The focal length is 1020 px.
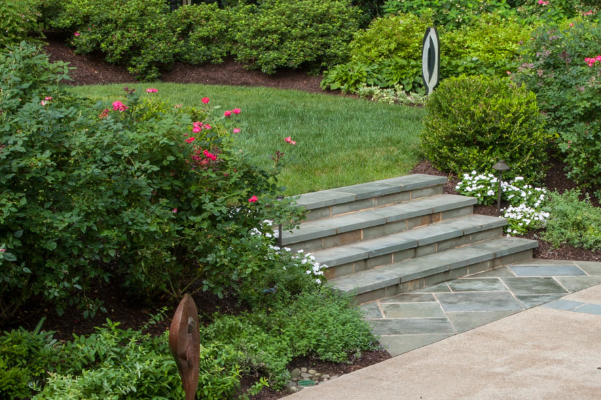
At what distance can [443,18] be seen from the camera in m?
15.6

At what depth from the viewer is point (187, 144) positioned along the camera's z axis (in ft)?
21.3

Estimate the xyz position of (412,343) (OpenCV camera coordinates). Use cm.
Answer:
(75, 96, 676)

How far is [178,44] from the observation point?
49.5ft

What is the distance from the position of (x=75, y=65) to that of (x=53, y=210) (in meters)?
8.99

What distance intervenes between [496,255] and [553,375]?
2768 mm

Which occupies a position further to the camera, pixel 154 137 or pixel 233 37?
pixel 233 37

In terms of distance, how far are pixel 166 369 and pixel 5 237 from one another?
1090mm

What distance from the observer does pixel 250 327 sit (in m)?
6.37

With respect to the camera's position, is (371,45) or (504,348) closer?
(504,348)

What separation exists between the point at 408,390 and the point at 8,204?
7.90 ft

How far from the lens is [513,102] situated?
395 inches

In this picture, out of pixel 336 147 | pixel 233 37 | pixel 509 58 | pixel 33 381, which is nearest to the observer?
pixel 33 381

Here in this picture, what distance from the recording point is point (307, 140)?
10492 millimetres

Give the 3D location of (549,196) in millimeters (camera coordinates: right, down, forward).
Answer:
(2461, -42, 9908)

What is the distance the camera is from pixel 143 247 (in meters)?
6.15

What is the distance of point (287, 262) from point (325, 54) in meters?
8.54

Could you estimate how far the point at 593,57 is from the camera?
10.5 meters

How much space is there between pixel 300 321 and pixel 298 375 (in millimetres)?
452

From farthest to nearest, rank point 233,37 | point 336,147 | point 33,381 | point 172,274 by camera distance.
point 233,37 → point 336,147 → point 172,274 → point 33,381

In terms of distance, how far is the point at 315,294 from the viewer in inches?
278

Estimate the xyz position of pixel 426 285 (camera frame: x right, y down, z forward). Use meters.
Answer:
(1.02, 0.70, 8.20)

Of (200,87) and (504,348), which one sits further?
(200,87)
